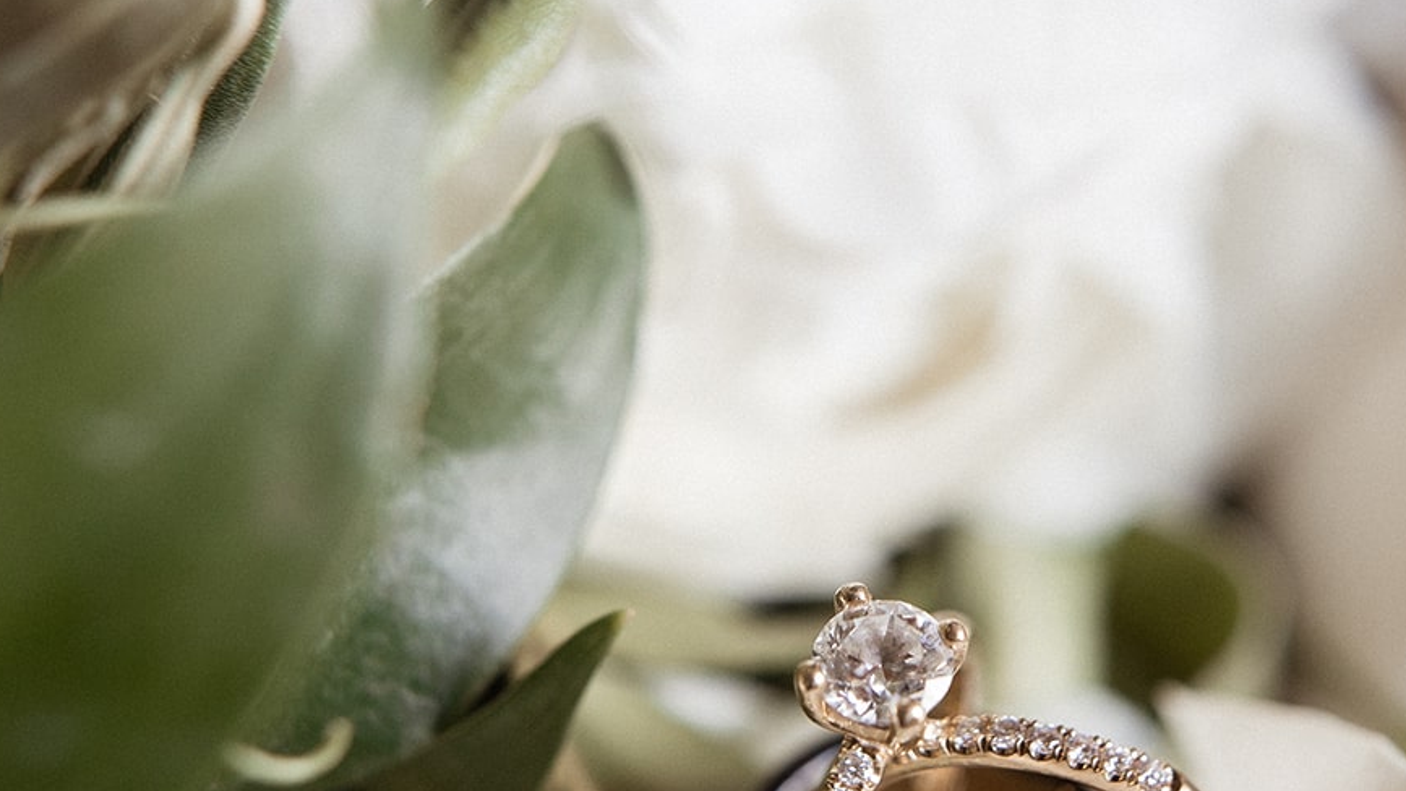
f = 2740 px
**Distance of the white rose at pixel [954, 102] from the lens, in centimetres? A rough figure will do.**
approx. 15 cm

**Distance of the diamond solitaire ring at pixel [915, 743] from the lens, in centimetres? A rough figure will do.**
approx. 13 cm

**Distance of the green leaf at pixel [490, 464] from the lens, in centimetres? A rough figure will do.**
approx. 12 cm

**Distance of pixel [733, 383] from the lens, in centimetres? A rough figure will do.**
approx. 15 cm

